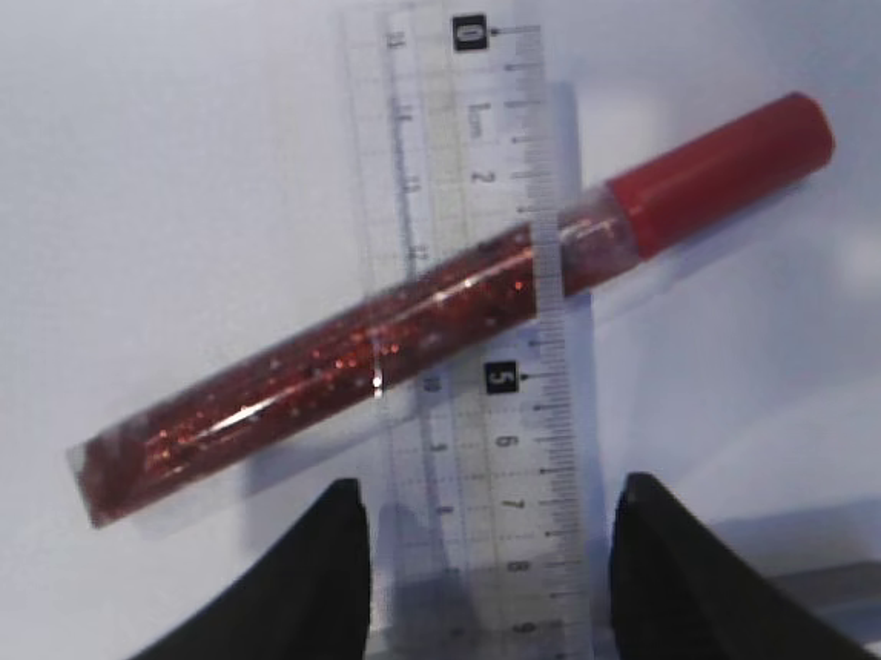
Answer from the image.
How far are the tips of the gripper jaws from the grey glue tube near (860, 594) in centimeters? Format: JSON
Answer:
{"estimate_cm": 6.3}
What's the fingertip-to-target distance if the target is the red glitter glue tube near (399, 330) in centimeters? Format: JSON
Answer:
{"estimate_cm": 3.0}
